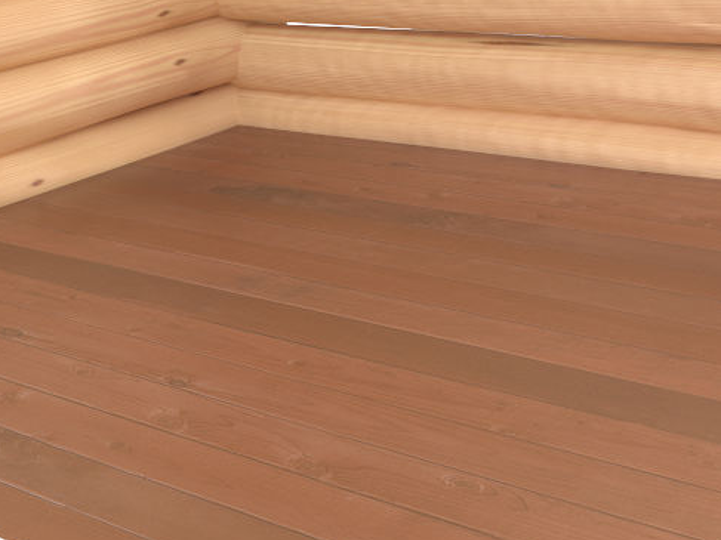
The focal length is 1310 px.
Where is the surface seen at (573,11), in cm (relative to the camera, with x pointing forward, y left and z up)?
(511, -83, 101)

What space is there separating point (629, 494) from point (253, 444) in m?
0.98

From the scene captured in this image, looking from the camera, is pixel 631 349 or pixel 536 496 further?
pixel 631 349

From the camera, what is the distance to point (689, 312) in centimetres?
375

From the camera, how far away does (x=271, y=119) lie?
6.43 metres

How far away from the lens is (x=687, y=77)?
4.91 metres

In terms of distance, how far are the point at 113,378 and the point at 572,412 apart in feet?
4.47

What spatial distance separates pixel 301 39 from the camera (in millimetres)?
6288

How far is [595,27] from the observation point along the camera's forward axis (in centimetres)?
510

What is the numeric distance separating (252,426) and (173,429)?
0.21 metres

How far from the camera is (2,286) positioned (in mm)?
4711

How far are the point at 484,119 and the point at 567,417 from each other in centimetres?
258

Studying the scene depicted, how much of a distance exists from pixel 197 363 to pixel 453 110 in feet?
7.59

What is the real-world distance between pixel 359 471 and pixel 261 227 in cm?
201

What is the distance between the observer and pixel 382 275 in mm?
4347

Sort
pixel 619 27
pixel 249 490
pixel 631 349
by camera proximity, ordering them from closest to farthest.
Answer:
pixel 249 490 < pixel 631 349 < pixel 619 27

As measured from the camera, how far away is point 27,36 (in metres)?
5.67

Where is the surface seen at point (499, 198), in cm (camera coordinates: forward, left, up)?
(497, -53, 27)

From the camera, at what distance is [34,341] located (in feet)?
13.7

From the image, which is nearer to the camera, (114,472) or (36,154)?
(114,472)

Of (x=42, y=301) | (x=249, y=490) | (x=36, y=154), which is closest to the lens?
(x=249, y=490)

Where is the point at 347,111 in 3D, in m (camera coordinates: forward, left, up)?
(6.12, 0.06, 0.73)

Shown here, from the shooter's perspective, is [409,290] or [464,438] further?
[409,290]
